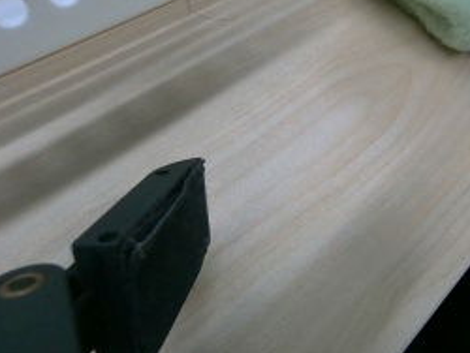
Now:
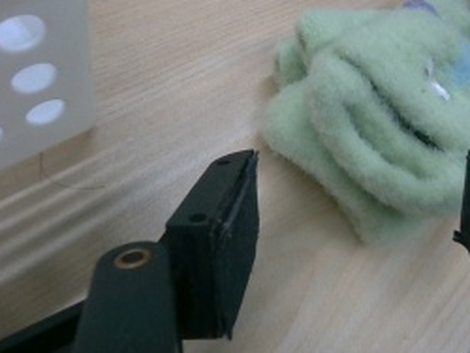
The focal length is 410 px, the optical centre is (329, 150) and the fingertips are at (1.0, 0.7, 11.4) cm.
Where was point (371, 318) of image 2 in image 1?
[467, 113]
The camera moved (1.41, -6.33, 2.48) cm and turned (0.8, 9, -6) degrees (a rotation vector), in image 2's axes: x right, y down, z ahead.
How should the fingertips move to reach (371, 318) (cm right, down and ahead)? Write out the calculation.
Same point in image 1: (467, 113)
Lens distortion: small
Without the rotation = (467, 113) rotated by (-0.8, -9, 6) degrees = (401, 131)
Disparity in y = 131 − 318 = -187 px
Pixels from centre = 131 − 150 = -19 px
Depth = (focal length × move down − pixels from centre × move ahead) ÷ disparity = (410 × (-6.33) − (-19) × 2.48) ÷ (-187) = (-2595.3 − (-47.12)) ÷ (-187) = -2548.18 ÷ (-187) = 13.6 cm
Right of the camera = (x − centre x) × depth ÷ focal length = (371 − 329) × 13.6 ÷ 410 = 1.4 cm
Down from the camera = (y − centre y) × depth ÷ focal length = (318 − 150) × 13.6 ÷ 410 = 5.6 cm
From the fingertips = (right, down, depth) − fingertips = (1.4, 5.6, 13.6) − (1.0, 0.7, 11.4) = (0.4, 4.9, 2.2) cm
Between the fingers? no
